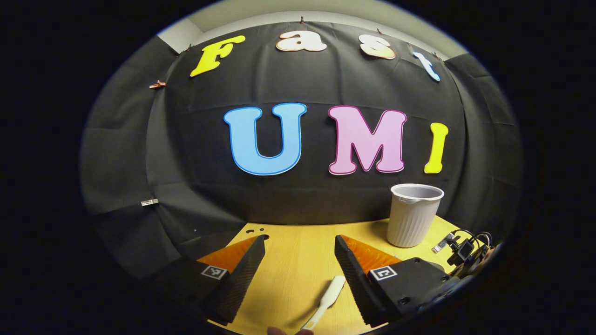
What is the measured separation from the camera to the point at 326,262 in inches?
16.22

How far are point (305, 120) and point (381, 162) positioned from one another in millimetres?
347

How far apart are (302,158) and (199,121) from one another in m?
0.475

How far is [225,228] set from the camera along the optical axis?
0.646 metres

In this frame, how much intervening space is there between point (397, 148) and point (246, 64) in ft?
2.412

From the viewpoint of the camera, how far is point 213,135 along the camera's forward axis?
20.27 inches

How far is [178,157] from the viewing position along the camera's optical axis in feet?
1.744

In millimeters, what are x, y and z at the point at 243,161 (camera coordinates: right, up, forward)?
(-207, 42, 541)

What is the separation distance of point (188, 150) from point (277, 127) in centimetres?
42.1

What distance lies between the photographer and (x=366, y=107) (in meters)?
0.472

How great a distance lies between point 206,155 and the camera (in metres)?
0.539

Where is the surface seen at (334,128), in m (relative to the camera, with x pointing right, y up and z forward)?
(0.132, 0.173, 0.506)

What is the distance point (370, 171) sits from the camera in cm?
55.1

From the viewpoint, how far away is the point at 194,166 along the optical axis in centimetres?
55.1

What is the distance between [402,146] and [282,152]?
0.488m

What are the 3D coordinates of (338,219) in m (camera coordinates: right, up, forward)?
(0.185, -0.248, 0.619)

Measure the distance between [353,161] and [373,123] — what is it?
18.5 centimetres

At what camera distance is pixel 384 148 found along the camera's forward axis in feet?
1.673
